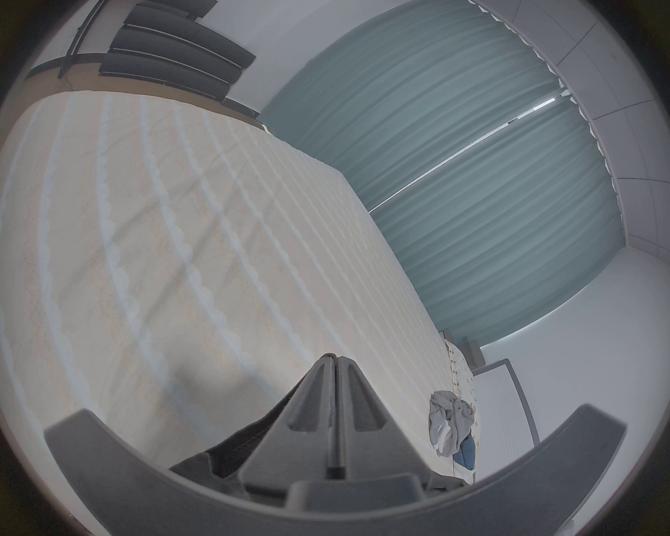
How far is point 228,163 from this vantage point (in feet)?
0.969

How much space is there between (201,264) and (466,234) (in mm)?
1620

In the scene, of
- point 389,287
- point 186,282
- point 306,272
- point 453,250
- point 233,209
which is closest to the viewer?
point 186,282

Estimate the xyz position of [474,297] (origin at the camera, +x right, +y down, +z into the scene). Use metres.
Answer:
(1.232, 0.253, 1.338)

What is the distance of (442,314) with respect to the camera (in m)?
1.493

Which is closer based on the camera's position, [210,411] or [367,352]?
[210,411]

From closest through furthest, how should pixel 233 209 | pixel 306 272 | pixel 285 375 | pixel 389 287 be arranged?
pixel 285 375, pixel 233 209, pixel 306 272, pixel 389 287

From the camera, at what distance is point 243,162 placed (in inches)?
13.27

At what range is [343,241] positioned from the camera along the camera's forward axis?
21.87 inches

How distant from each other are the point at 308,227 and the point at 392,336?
0.388m

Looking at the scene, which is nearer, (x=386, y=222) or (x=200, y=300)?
(x=200, y=300)

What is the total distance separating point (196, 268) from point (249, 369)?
0.416 ft

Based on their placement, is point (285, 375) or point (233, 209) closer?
point (285, 375)

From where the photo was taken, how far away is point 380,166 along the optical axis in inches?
52.25

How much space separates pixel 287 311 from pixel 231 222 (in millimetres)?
158

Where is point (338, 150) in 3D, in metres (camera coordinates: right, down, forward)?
(0.042, -1.023, 1.405)

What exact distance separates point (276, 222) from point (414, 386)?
58.6 centimetres

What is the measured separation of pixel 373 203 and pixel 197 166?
4.538 feet

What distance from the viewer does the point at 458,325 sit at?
1464 millimetres

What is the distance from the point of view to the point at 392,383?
0.377m

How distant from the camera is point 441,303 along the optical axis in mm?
1469

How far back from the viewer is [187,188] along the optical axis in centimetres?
20.0

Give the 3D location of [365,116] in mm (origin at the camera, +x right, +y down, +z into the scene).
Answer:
(268, -1266, 1227)
